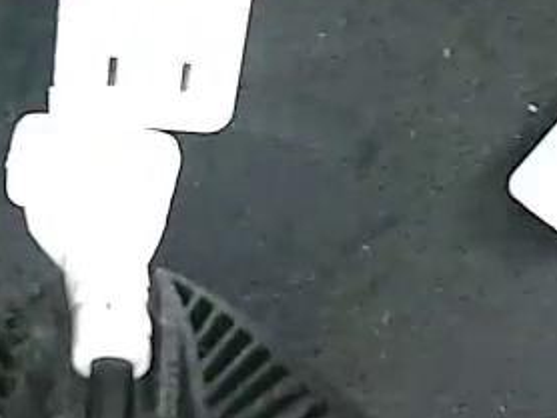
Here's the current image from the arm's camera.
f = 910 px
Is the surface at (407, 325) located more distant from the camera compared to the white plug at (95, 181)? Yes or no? Yes
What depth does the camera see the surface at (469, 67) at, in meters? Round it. 0.18 m
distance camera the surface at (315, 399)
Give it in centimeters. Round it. 10 cm
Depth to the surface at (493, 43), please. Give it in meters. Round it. 0.18 m
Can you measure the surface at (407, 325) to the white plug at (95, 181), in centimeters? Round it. 10 cm
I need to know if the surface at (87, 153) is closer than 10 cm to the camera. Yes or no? No
